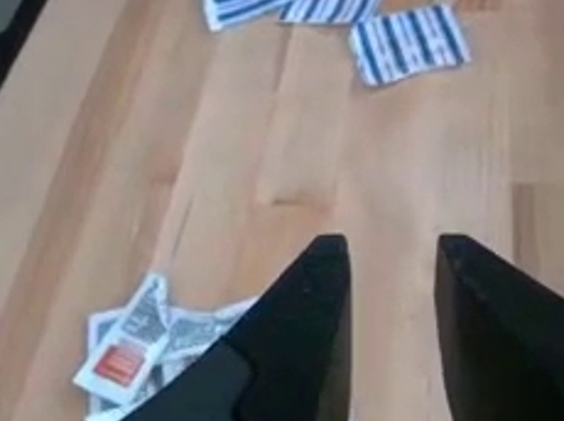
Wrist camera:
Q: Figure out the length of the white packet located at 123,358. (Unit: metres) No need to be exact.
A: Around 0.06 metres, longest side.
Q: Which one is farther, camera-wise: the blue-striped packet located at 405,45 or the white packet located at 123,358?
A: It would be the blue-striped packet.
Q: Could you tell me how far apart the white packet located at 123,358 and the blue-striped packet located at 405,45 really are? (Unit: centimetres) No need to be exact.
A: My estimate is 23 centimetres.
